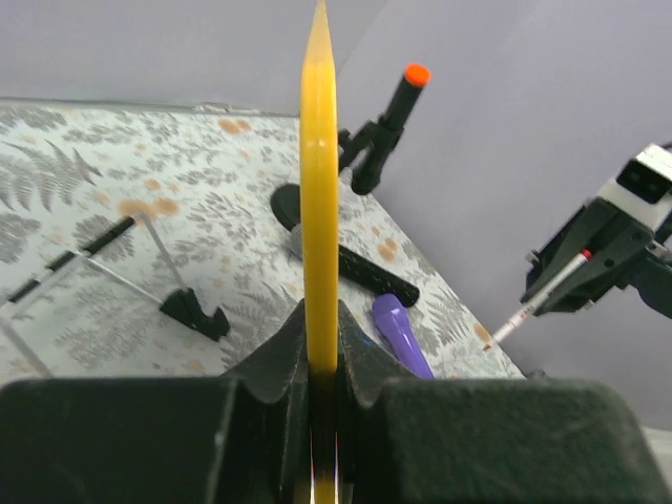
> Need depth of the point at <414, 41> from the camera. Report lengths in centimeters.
79.5 cm.
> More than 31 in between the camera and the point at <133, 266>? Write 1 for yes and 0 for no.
0
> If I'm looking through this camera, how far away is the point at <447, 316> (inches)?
29.2 in.
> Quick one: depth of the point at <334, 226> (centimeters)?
7.5 cm.
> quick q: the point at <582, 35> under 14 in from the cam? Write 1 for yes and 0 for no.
0
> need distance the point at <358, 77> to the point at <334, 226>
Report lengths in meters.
0.892 m.
